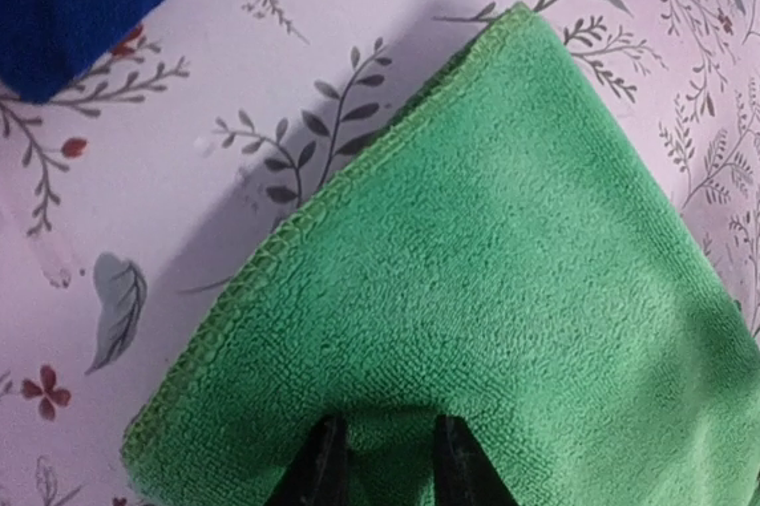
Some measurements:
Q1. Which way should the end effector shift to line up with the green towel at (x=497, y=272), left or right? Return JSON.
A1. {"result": "right"}

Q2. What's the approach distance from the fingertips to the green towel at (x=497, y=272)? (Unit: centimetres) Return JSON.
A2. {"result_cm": 2.6}

